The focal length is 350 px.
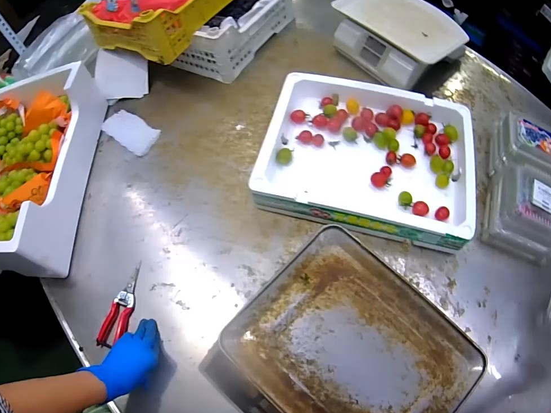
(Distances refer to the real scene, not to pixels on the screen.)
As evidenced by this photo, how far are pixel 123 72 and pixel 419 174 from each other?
75.4cm

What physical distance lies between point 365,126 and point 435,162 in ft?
0.538

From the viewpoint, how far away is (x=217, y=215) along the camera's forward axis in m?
0.659

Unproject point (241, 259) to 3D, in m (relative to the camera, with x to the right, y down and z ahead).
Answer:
(-0.060, 0.095, 0.611)

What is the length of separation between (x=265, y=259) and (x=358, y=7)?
2.078ft

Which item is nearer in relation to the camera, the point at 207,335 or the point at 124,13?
the point at 207,335

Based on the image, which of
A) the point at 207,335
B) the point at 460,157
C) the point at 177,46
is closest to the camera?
the point at 207,335

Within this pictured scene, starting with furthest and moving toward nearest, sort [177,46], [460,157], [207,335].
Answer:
[177,46] > [460,157] > [207,335]

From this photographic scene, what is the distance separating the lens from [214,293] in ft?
1.915

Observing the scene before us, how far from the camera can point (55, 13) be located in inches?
44.04

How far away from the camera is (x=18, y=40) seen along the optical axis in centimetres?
95.3

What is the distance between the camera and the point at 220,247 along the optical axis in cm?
62.7

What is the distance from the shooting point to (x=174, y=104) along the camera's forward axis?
2.684 feet

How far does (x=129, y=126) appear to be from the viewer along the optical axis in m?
0.778

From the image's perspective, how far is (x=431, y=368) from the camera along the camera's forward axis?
40.8cm

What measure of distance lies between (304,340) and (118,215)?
0.461 metres

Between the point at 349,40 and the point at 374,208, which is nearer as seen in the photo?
the point at 374,208

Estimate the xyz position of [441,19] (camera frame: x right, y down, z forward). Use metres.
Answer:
(0.437, -0.463, 0.702)

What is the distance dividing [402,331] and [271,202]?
311 millimetres

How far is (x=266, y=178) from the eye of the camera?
59.9 centimetres

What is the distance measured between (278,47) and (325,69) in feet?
0.554

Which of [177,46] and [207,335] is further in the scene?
[177,46]

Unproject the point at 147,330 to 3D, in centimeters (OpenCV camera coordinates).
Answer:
(-21.6, 21.6, 53.5)
